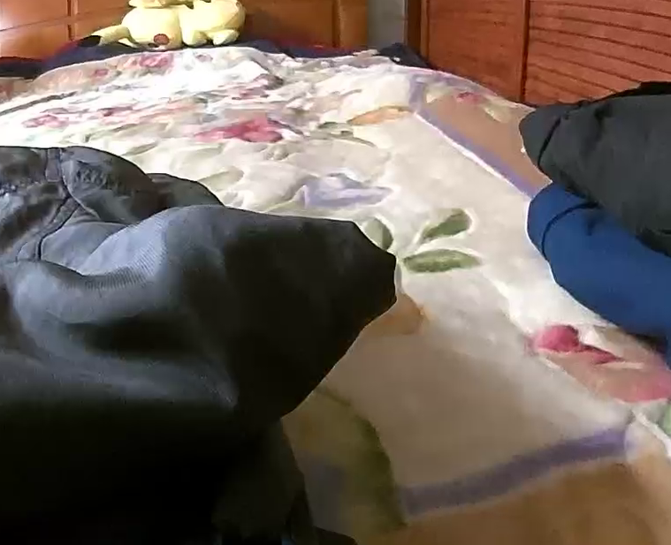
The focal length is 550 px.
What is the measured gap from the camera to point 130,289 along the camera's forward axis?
0.108 metres

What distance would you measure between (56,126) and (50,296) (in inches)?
36.60

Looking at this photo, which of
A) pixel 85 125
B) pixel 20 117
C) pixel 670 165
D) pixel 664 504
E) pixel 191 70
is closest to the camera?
pixel 664 504

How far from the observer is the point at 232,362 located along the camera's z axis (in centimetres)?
10.5

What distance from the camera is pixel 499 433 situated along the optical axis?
0.700ft

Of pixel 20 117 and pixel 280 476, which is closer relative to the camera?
pixel 280 476

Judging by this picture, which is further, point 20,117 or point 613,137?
point 20,117

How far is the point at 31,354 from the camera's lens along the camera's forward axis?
97 millimetres

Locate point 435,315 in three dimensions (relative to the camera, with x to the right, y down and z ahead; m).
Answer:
(0.059, 0.024, 0.317)

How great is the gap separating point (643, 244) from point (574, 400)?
0.297 ft

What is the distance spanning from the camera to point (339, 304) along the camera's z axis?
4.96 inches

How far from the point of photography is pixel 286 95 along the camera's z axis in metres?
0.998

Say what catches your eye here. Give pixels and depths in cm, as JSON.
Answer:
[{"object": "floral blanket", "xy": [476, 420], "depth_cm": 22.4}, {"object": "dark grey garment", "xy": [7, 367], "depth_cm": 9.1}, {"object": "yellow plush toy", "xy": [179, 18], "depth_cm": 150.8}]

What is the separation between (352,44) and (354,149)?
4.378 feet

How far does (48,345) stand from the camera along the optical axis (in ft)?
0.332

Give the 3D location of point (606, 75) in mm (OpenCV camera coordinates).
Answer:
(418, -307, 724)

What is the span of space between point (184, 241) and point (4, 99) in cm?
147.6

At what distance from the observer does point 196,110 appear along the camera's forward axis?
0.908m
